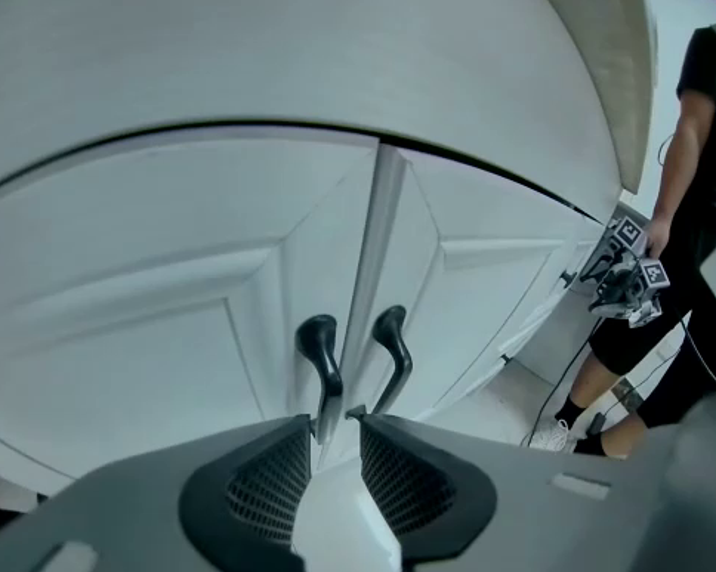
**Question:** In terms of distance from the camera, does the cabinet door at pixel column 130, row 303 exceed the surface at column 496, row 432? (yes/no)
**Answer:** No

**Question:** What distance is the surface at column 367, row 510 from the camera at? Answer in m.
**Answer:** 0.389 m

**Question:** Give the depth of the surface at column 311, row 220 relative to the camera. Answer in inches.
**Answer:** 3.4 in

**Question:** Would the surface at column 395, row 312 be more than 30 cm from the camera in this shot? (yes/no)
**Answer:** No

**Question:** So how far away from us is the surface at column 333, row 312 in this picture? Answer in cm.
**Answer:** 11.0 cm

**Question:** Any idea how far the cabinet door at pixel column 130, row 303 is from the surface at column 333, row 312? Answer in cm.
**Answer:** 9.1 cm

